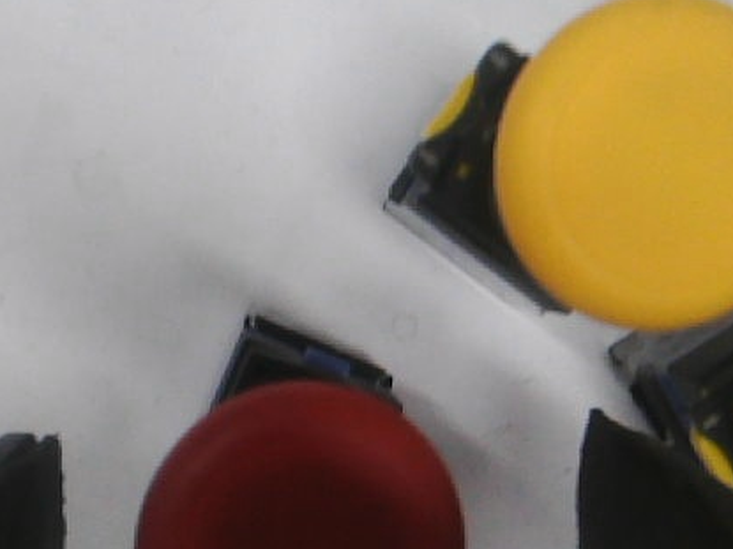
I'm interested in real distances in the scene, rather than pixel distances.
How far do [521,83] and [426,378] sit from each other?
3.37 inches

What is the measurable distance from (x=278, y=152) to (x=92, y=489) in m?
0.076

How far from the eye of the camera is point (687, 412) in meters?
0.148

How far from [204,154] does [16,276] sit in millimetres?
43

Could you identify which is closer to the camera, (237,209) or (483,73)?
(483,73)

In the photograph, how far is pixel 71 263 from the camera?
165 millimetres

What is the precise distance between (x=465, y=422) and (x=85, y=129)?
9.5 centimetres

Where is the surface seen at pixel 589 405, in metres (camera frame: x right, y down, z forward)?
(0.046, 0.027, 0.182)

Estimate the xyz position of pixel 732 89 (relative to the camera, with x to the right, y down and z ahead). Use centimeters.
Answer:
(4.2, -2.1, 10.3)

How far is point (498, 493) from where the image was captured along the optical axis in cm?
18.0

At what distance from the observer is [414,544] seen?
0.327 feet

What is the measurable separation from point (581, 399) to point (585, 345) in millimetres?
11

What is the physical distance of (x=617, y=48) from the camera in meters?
0.101

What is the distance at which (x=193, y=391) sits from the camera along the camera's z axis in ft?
0.556

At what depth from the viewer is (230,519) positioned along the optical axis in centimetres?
9.7

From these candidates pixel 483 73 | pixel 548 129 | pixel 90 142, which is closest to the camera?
pixel 548 129

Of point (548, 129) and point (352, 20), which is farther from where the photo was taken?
point (352, 20)

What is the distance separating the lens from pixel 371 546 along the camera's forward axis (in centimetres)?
9.9

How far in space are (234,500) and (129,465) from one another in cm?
7.9

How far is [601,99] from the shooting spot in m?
0.101

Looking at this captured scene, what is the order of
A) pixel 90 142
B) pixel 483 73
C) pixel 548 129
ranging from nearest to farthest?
pixel 548 129 < pixel 483 73 < pixel 90 142

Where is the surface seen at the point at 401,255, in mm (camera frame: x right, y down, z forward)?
(7, -4, 175)
